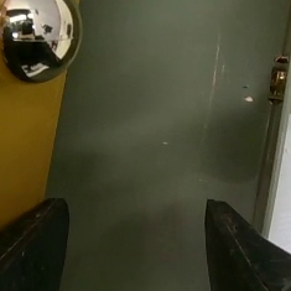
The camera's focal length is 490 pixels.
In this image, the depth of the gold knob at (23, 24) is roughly 9.3 cm.
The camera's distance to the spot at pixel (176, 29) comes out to 19.6 cm.
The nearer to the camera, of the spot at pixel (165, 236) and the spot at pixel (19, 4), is the spot at pixel (19, 4).
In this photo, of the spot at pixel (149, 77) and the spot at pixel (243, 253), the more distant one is the spot at pixel (149, 77).
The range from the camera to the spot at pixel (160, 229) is 17.5 cm.
